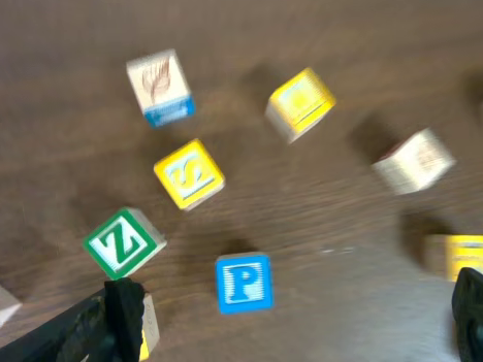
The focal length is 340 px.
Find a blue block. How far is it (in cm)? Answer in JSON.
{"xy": [244, 283], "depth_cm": 20.5}
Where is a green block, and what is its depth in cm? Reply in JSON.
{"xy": [125, 242], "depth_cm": 19.7}
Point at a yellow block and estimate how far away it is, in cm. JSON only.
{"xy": [187, 171], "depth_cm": 21.2}
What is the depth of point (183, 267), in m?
0.235
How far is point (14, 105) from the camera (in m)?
0.236
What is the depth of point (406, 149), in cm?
24.1
